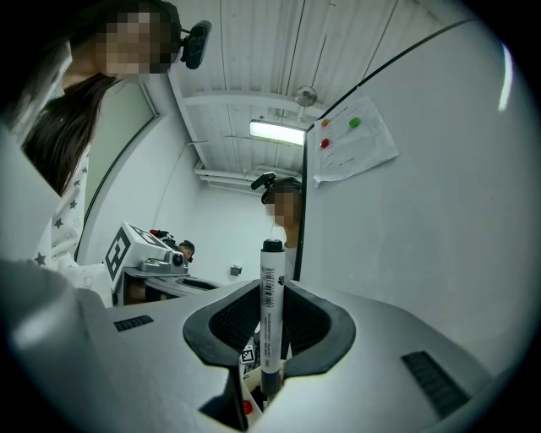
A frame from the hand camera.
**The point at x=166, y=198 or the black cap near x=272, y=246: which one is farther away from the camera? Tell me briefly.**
The point at x=166, y=198 is deeper.

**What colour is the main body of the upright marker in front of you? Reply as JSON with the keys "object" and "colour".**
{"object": "marker", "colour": "white"}

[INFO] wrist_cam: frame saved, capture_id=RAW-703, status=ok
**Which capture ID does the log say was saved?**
RAW-703

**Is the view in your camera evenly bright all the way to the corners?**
No, the corners fade to black around the wide, rounded view.

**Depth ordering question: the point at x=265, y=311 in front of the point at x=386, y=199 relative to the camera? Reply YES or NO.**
YES.

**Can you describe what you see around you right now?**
I'm looking up between my gripper's jaws in a white room with a ribbed ceiling and a lit lamp. There is an upright marker between the jaws and a white panel with a pinned sheet of paper on the right. People with blurred faces are nearby, at least two of them wearing head-mounted devices.

